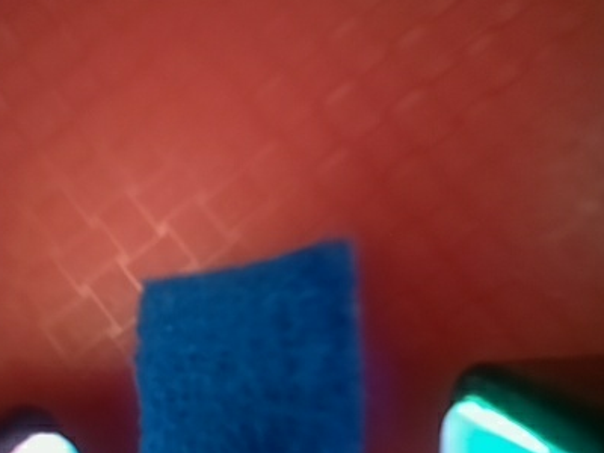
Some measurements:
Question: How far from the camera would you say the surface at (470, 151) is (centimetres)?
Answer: 10 cm

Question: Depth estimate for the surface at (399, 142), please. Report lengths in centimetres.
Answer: 10 cm

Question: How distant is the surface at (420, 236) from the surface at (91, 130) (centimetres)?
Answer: 7 cm

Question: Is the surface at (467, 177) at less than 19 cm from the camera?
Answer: yes

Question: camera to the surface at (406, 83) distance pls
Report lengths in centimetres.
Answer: 10 cm

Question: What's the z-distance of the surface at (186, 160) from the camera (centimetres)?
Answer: 10 cm

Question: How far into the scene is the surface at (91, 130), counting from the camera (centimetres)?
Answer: 10 cm

